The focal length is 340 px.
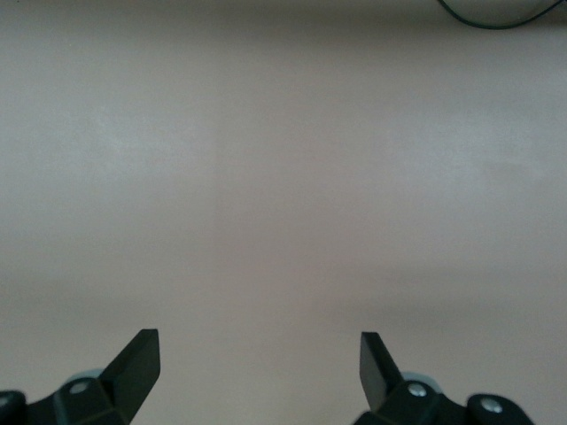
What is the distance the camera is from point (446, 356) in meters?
0.62

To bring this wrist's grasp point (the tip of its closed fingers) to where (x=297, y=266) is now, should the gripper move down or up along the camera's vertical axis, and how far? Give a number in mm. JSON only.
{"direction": "down", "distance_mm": 33}

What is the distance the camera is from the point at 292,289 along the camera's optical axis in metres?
0.60

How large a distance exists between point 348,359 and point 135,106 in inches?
22.74

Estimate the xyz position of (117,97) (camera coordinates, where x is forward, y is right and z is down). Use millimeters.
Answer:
(574, -284, -196)

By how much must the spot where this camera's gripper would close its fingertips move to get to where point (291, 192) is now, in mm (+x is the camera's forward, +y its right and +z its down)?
(428, 21, -96)

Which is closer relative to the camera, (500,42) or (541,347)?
(500,42)

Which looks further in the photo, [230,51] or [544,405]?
[544,405]

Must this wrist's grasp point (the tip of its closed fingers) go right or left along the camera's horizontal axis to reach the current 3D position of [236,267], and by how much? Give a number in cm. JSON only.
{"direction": "left", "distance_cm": 7.4}

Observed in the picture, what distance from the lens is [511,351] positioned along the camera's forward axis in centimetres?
62.0

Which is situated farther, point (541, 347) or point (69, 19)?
point (541, 347)

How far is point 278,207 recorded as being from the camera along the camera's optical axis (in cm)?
59.3

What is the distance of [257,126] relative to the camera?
22.97 inches

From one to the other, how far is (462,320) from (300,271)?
1.005 ft

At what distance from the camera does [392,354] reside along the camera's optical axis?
24.22 inches

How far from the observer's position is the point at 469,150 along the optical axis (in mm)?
594

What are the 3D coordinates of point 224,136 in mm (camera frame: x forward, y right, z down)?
(583, -104, -131)

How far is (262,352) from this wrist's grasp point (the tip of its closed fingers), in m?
0.48

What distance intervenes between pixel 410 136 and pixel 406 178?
0.236ft

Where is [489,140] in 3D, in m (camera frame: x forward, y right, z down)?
(0.594, 0.356, -0.129)

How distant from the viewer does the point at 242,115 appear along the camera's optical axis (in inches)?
22.90

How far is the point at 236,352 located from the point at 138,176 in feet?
1.16

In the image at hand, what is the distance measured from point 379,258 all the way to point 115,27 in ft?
1.95

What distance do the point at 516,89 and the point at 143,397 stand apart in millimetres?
706

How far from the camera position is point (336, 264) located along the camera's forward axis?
0.60 m
